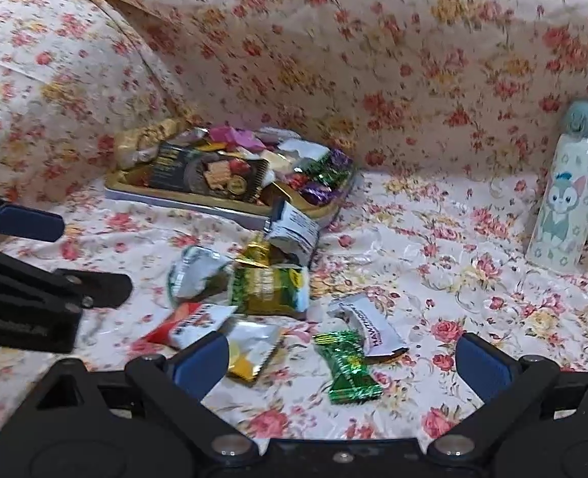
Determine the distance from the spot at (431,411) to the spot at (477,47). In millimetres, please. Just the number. 360
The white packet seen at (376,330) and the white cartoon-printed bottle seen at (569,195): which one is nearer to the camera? white packet
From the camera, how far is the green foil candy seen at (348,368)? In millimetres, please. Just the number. 238
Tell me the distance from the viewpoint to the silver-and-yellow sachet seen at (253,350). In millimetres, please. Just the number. 250
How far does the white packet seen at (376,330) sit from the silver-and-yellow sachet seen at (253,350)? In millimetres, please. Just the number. 90
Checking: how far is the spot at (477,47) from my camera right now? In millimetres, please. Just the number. 338
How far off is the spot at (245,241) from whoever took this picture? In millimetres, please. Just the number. 381
